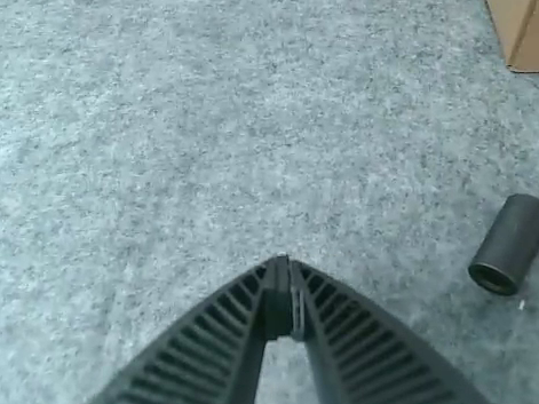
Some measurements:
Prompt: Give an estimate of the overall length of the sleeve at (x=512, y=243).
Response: Approximately 3.7 centimeters

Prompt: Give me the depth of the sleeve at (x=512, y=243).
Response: Approximately 17.8 centimeters

